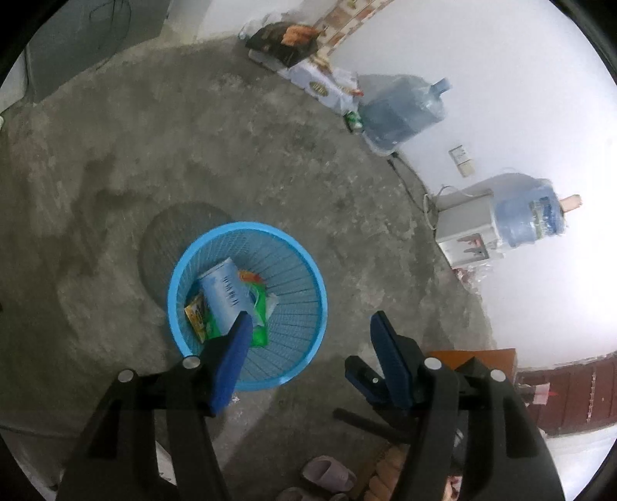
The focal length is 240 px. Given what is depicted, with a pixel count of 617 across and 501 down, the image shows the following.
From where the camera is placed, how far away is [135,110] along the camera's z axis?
0.429 m

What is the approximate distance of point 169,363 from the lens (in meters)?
0.406

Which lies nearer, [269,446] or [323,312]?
[323,312]

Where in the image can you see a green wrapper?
(258,312)

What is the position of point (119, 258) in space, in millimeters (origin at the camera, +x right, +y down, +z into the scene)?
(-400, -6, 388)

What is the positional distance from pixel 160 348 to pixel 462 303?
157.1 centimetres

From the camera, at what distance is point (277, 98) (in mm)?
726

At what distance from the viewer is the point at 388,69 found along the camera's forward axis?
81.7 cm

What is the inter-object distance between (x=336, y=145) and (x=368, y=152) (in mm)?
205

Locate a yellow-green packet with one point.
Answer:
[197,314]

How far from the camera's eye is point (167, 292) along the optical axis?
440 mm

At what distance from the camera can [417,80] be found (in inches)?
27.92

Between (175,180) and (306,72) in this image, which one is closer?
(175,180)

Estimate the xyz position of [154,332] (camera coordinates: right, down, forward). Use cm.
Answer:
(-32.0, 14.8, 40.5)

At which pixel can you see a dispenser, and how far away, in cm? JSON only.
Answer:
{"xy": [474, 227], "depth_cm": 99.0}

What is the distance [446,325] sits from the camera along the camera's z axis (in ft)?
3.591

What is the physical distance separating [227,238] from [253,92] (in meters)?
0.651

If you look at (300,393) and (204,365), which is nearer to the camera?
(204,365)

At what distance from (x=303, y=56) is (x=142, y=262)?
2.906 ft

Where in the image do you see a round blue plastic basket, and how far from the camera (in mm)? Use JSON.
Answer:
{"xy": [301, 324], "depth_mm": 405}

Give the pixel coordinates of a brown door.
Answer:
(571, 393)

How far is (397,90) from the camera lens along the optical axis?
2.542 feet
